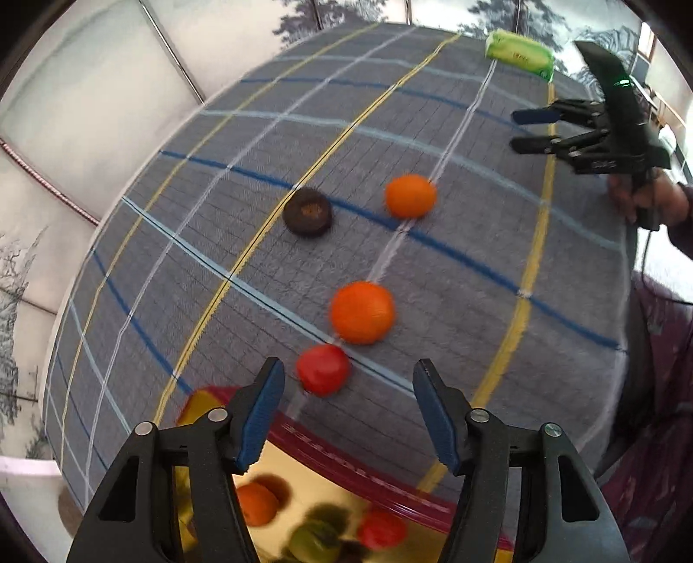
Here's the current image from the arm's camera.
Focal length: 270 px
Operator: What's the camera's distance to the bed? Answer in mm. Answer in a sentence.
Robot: I can't tell, because I don't see any bed.
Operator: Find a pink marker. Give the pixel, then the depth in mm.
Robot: I can't answer that: there isn't a pink marker in the photo.
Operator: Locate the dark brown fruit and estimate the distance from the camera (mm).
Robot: (308, 212), 205 millimetres
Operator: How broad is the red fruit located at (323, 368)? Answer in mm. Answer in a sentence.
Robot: To grasp the red fruit located at (323, 368), the gripper must open about 36 millimetres.
